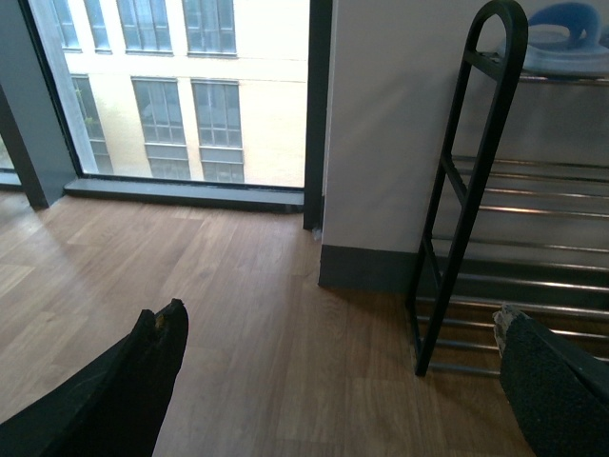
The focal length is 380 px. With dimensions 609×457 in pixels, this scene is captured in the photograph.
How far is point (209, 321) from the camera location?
0.762 meters

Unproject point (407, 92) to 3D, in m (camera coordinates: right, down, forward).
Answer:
(0.156, -0.212, 0.570)

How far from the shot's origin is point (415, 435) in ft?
1.900

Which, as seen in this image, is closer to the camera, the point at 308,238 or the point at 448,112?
the point at 448,112

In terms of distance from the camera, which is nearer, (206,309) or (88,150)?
(206,309)

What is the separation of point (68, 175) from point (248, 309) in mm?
888

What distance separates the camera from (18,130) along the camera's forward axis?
106.5cm

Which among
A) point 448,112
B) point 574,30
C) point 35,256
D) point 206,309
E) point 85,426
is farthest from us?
point 35,256

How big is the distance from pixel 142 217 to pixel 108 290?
13.78 inches

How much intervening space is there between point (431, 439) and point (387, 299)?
29.8 cm

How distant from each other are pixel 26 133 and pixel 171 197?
438mm

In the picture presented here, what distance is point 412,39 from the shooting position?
20.91 inches

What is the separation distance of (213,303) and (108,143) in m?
0.789

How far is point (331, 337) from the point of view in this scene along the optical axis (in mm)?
731

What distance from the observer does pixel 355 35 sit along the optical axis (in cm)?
54.5

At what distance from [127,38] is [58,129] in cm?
37.5

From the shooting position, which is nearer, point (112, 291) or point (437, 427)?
point (437, 427)

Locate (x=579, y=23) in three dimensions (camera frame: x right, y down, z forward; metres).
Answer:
(0.315, -0.241, 0.432)

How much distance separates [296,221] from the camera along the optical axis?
3.651ft

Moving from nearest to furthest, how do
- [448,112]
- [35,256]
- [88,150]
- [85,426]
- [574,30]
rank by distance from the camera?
[85,426] < [574,30] < [448,112] < [35,256] < [88,150]

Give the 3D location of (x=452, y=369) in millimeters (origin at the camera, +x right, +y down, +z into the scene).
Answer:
(266, 244, 676)

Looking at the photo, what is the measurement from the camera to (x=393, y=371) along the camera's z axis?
67.0 cm

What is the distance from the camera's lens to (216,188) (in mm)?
1268
